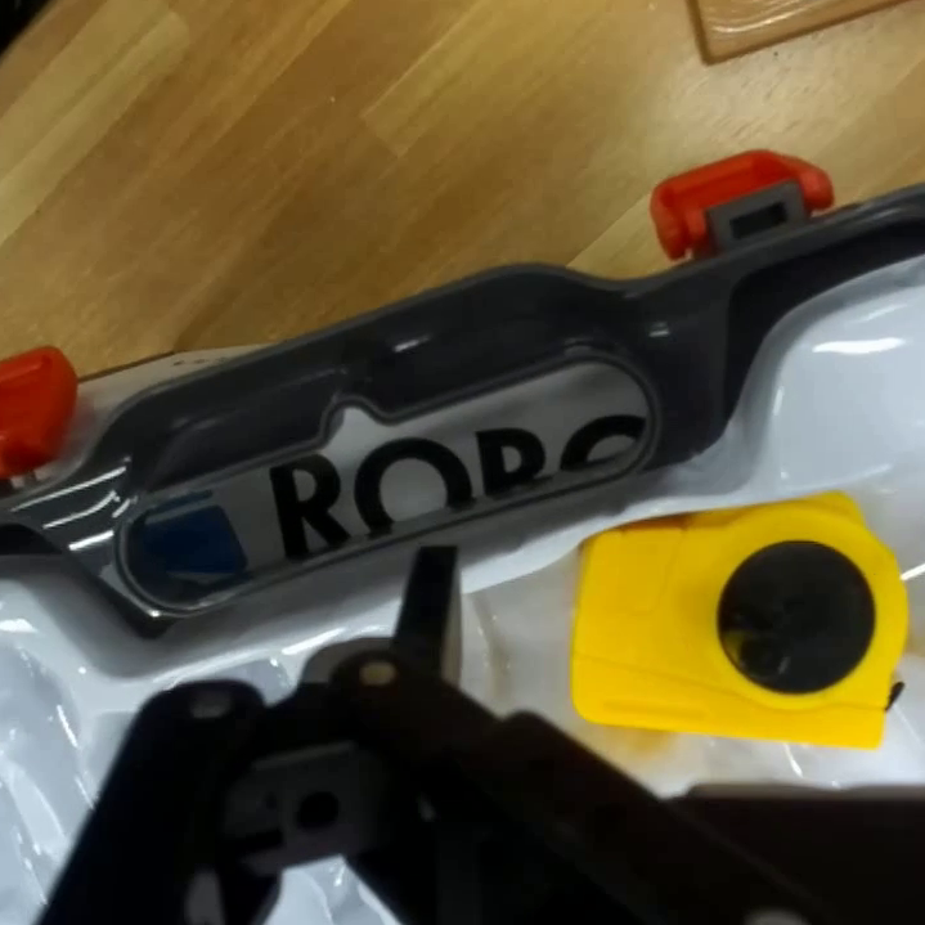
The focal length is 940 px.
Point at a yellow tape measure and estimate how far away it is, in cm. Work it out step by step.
Location: (647, 629)
Edge pixels: (574, 602), (909, 625)
Apparent size = √((909 − 574)² + (625 − 602)²) = 336 px
Physical size ≈ 6.7 cm
Depth = focal length × physical size ÷ apparent size = 940 × 6.7 ÷ 336 = 18.7 cm
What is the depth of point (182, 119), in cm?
31.2
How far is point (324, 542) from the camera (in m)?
0.229
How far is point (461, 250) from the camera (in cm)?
31.9
